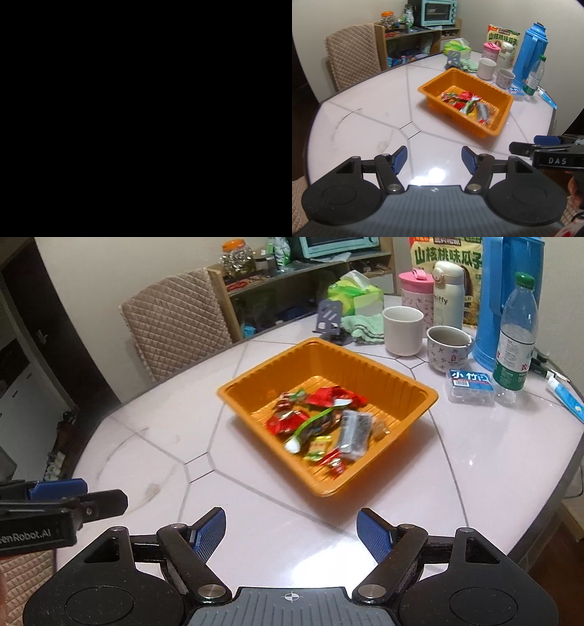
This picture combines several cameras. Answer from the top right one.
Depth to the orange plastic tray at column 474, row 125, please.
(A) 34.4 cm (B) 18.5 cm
(A) 34.4 cm
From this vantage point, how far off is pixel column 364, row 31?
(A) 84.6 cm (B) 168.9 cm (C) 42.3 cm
(A) 84.6 cm
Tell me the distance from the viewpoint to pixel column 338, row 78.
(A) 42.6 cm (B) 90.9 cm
(B) 90.9 cm
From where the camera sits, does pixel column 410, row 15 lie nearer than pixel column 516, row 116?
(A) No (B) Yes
(A) No
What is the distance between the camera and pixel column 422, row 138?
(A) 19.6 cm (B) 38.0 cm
(B) 38.0 cm
